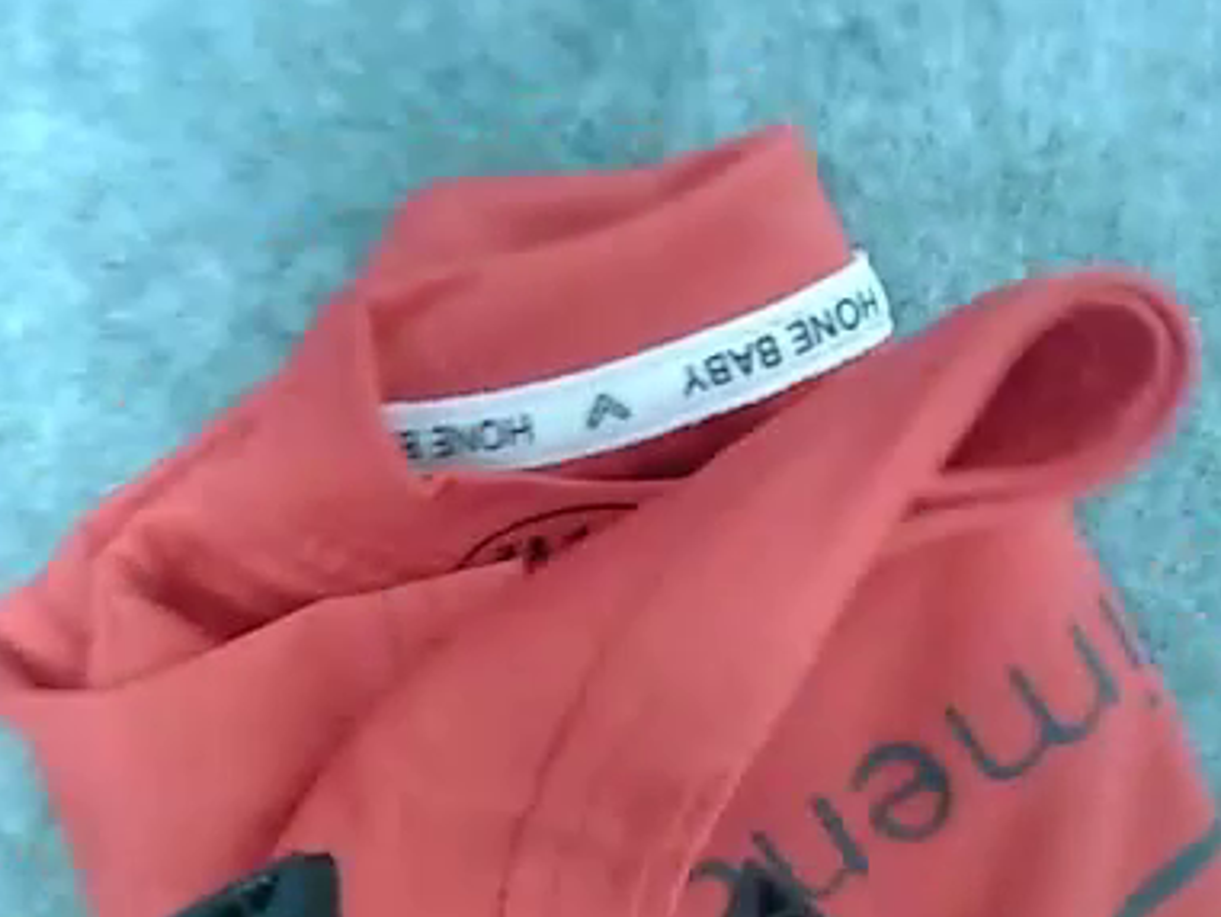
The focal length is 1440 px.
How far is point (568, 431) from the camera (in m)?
0.17
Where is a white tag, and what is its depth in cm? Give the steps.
Position in the image: (681, 383)
Opposite edges: (408, 457), (884, 304)
Size in pixels = √((884 - 408)² + (457 - 304)²) = 500 px
True size ≈ 5.7 cm
Depth = focal length × true size / size in pixels = 1440 × 5.7 / 500 = 16.4 cm
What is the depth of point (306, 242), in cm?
18.3
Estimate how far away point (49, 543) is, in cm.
19.1
